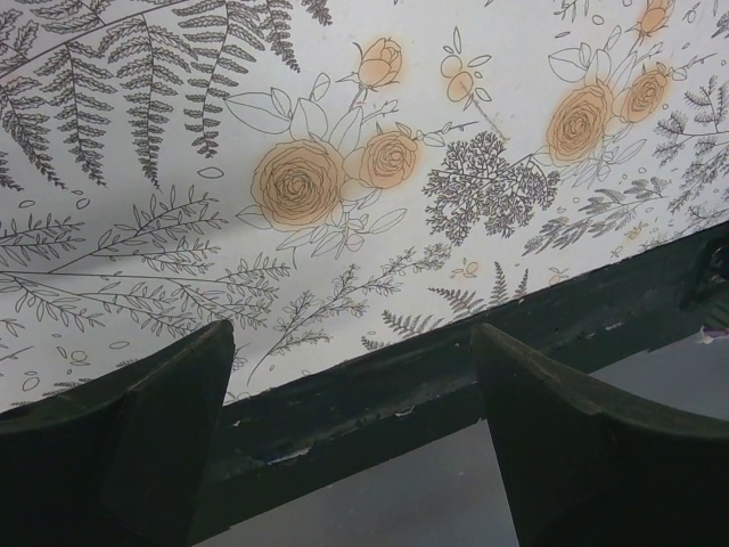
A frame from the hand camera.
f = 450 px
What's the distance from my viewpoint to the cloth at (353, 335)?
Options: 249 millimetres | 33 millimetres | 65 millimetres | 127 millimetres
249 millimetres
